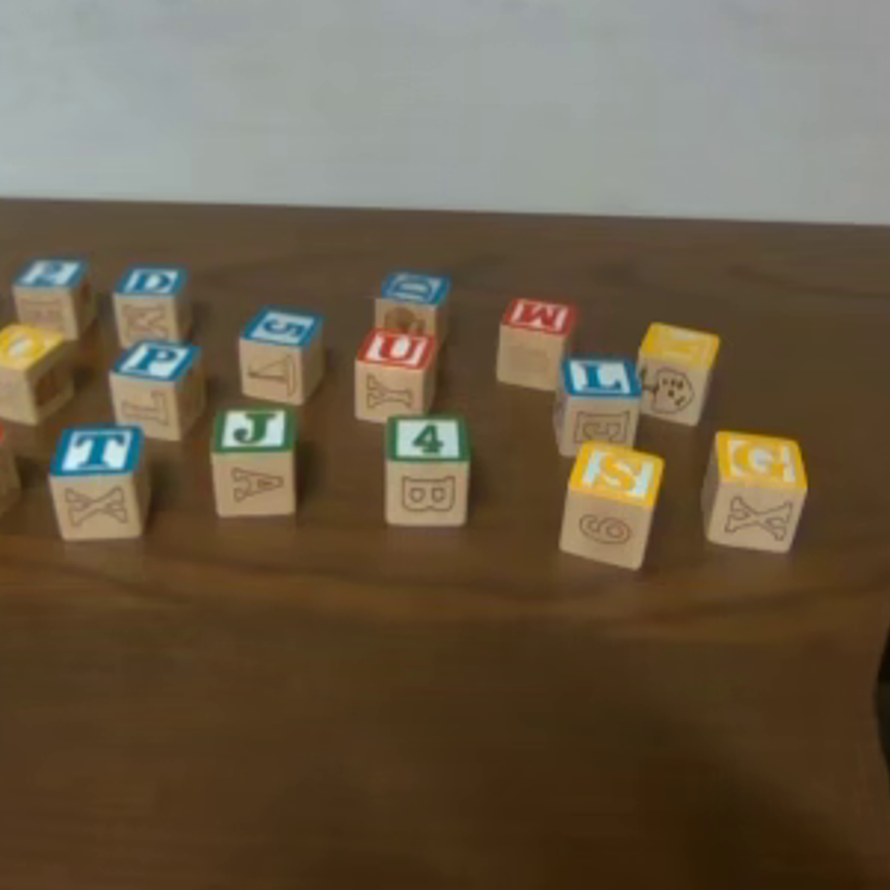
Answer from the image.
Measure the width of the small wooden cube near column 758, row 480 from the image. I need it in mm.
33
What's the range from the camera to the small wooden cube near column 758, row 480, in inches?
13.3
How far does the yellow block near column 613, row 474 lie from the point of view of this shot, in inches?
13.4
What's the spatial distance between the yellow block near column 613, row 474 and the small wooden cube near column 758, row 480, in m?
0.051
